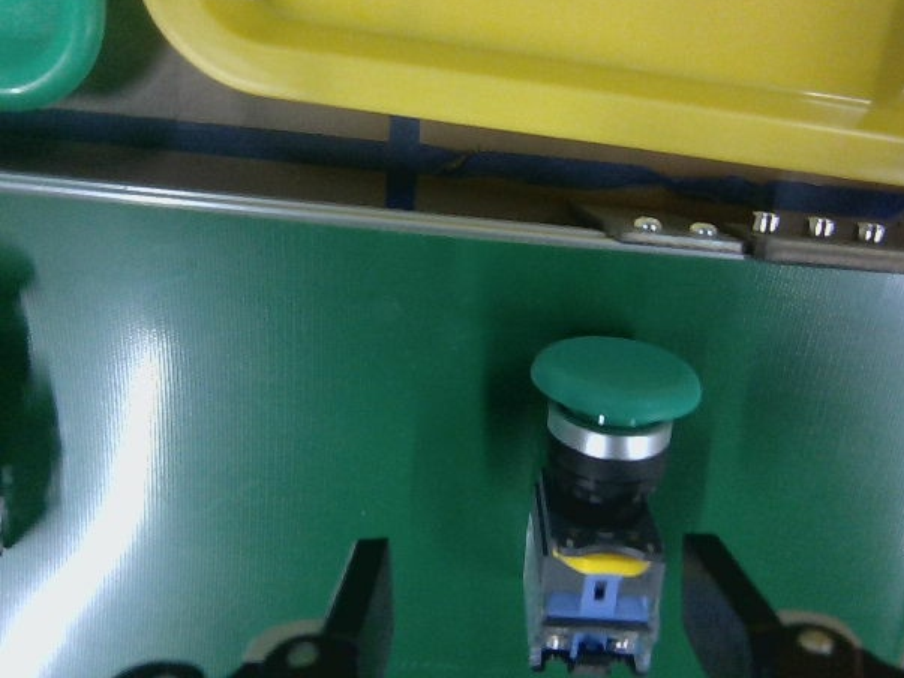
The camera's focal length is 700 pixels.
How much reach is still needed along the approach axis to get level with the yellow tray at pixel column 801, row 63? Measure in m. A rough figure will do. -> about 0.08 m
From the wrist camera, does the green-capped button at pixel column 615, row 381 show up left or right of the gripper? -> right
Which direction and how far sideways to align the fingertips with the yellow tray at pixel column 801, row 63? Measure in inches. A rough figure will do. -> right by 4 in
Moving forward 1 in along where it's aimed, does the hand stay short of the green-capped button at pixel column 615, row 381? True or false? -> false
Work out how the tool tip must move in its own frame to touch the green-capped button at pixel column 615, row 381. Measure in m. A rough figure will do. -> right by 0.02 m, then up by 0.04 m, then forward by 0.01 m
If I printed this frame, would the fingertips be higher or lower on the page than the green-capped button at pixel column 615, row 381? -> lower
